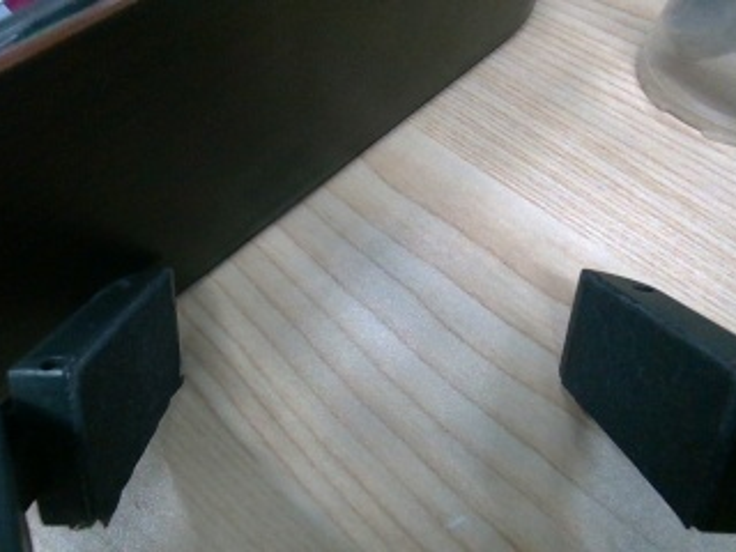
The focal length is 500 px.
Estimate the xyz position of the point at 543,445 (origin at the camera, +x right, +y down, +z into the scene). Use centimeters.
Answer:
(3.3, 3.2, 9.9)

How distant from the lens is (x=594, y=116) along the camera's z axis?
0.141m

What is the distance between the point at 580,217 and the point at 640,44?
2.75 inches

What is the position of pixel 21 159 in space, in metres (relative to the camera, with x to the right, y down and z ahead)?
(-0.042, -0.014, 0.057)

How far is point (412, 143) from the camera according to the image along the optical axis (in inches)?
5.23

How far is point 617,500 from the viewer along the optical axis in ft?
0.314

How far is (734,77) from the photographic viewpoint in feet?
0.429

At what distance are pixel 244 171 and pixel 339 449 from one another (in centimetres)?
5.6

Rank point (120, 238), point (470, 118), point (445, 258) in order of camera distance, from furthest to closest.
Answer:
1. point (470, 118)
2. point (445, 258)
3. point (120, 238)

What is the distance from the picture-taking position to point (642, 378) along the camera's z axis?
76 millimetres

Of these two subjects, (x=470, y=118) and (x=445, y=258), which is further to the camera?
(x=470, y=118)

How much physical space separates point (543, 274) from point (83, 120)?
0.316 ft

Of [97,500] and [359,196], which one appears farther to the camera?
[359,196]

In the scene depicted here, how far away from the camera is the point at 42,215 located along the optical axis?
0.064 metres

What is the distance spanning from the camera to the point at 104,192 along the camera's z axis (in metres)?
0.070

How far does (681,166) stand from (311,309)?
10.2cm

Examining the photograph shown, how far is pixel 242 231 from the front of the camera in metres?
0.108

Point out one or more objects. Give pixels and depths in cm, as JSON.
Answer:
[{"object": "dark tin wall", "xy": [180, 139], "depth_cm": 7.5}]
